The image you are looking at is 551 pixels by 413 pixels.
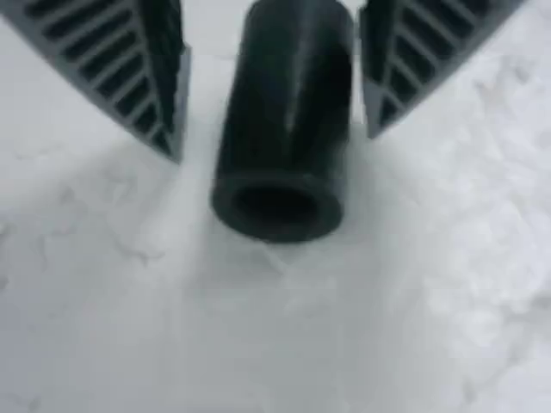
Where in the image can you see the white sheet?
(259, 327)

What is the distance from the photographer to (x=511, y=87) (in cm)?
10.6

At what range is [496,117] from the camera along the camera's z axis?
0.344 ft

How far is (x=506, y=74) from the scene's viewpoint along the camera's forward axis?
0.106 m

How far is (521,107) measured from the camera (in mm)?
106

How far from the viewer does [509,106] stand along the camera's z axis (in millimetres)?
106

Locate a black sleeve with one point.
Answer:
[288, 103]

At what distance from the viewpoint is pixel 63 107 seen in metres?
0.107
